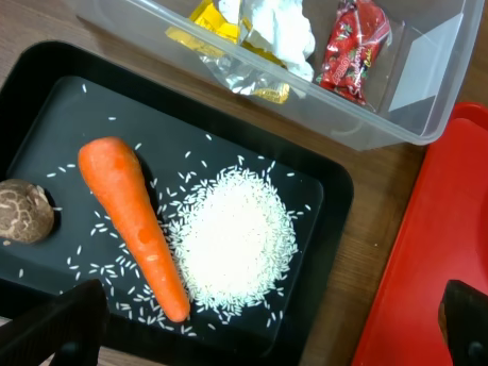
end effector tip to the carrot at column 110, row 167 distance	0.193 metres
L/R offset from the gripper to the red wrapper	right: 0.078 metres
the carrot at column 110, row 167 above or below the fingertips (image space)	above
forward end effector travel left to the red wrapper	0.278 metres
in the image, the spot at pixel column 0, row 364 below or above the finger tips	below
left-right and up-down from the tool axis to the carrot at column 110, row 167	left: 0.118 metres, down: 0.030 metres
